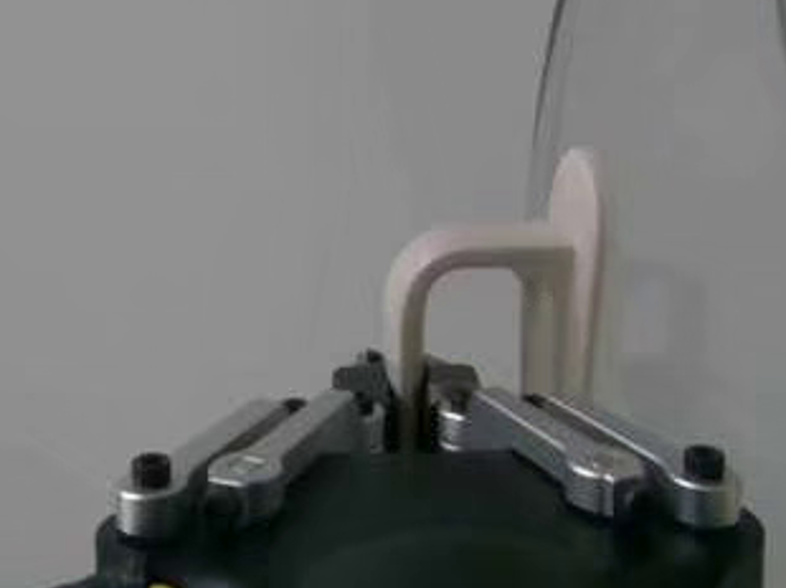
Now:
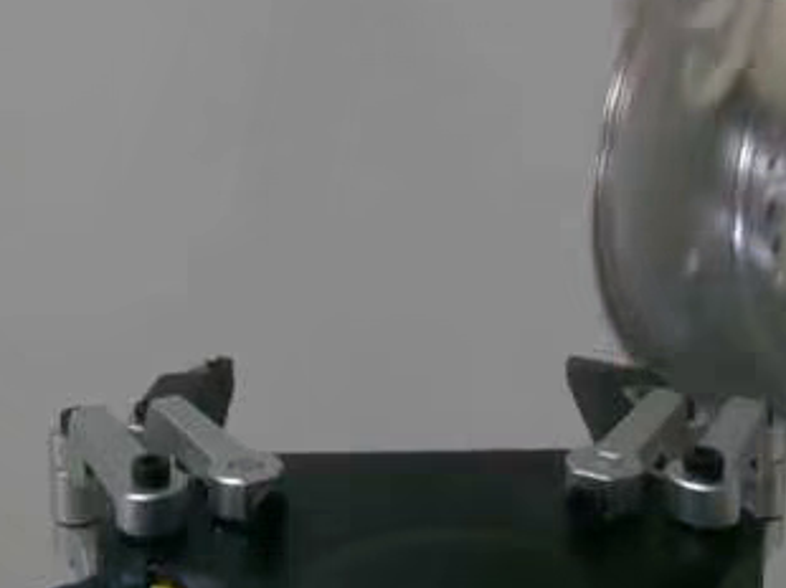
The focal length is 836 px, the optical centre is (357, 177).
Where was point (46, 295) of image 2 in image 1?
[273, 308]
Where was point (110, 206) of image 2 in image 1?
[303, 205]
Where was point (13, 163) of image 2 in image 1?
[203, 193]
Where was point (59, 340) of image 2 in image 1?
[298, 349]
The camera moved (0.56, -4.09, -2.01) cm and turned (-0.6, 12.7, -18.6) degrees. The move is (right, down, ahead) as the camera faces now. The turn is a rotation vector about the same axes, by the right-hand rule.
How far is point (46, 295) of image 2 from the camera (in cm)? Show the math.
Match in image 1: (273, 308)
Lens distortion: small
Corrected for the turn = (273, 308) rotated by (0.6, -12.7, 18.6) degrees = (43, 240)
Shift in y = 240 - 295 = -55 px
Pixels from centre = 240 - 177 = 63 px
Depth = (focal length * move down - pixels from centre * move ahead) / shift = (836 * (-4.09) - 63 * (-2.01)) / (-55) = (-3419.24 - (-126.63)) / (-55) = -3292.61 / (-55) = 59.9 cm
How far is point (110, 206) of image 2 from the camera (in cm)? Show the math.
Match in image 1: (303, 205)
Lens distortion: small
Corrected for the turn = (303, 205) rotated by (0.6, -12.7, 18.6) degrees = (109, 147)
Shift in y = 147 - 206 = -59 px
Pixels from centre = 147 - 177 = -30 px
Depth = (focal length * move down - pixels from centre * move ahead) / shift = (836 * (-4.09) - (-30) * (-2.01)) / (-59) = (-3419.24 - 60.3) / (-59) = -3479.54 / (-59) = 59.0 cm
